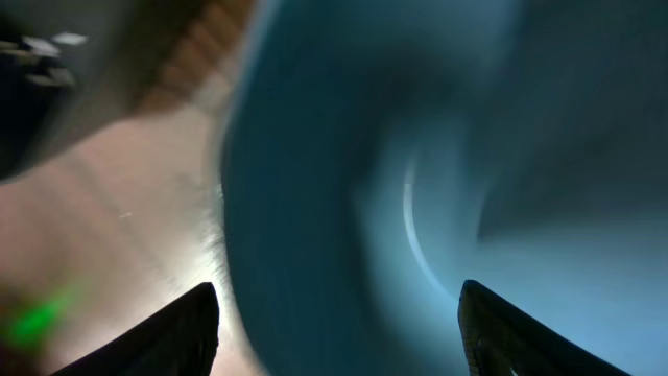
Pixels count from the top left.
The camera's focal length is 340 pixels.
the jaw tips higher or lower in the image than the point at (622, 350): higher
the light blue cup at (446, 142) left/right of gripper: right
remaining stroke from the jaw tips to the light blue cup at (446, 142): 3.5 centimeters
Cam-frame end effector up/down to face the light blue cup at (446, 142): up
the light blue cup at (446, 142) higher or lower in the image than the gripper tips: higher
